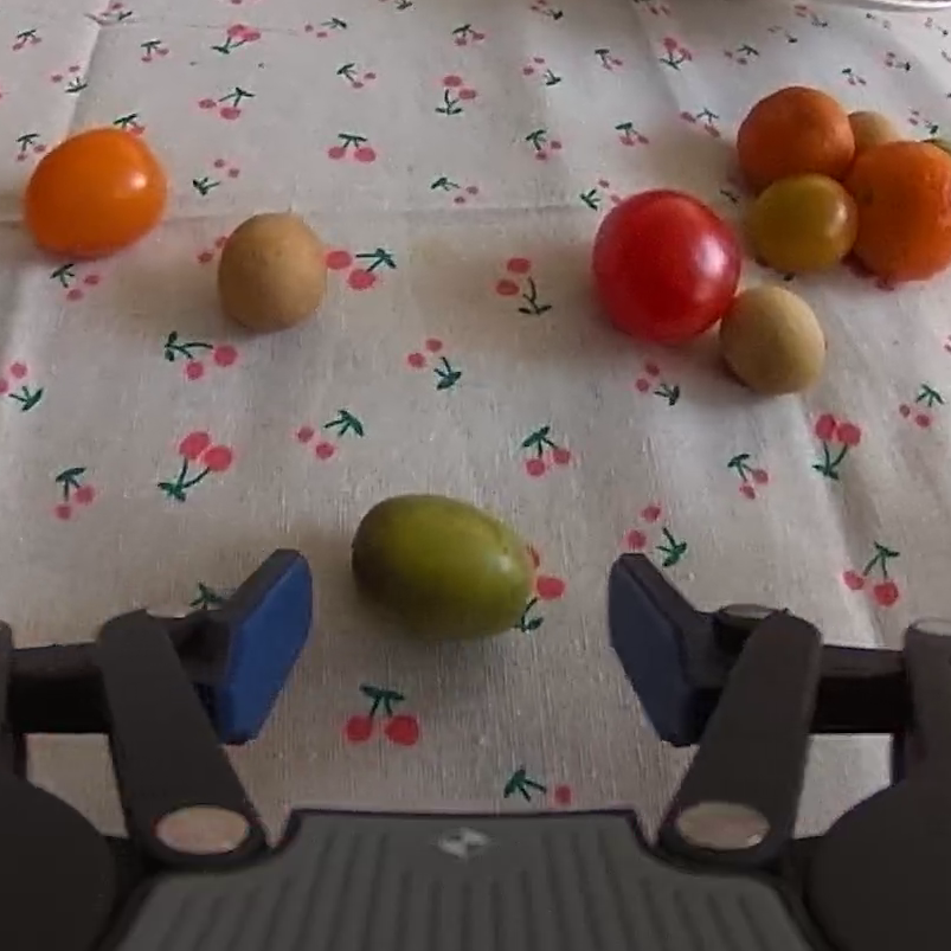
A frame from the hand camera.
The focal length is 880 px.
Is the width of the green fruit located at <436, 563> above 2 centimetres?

Yep.

